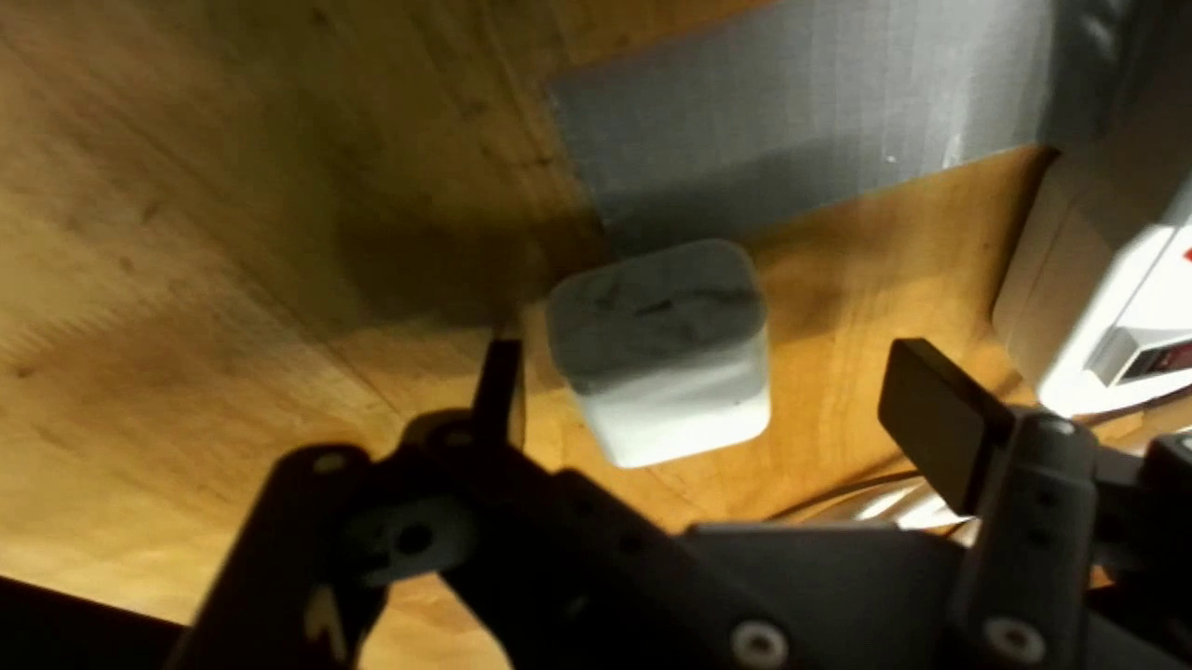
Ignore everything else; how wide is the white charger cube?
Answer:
1.5 in
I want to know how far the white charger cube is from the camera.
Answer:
5.0 in
